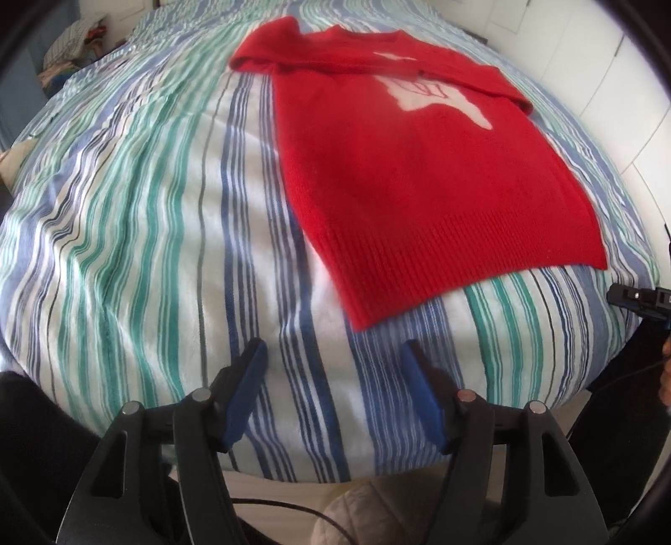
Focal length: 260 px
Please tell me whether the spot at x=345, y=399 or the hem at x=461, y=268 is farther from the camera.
hem at x=461, y=268
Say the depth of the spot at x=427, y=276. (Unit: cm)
12.7
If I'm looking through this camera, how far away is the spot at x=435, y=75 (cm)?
24.6
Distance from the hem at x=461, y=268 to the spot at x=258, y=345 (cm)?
11.3
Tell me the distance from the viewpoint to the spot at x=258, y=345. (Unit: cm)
10.2
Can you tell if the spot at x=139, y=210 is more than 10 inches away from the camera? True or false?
false
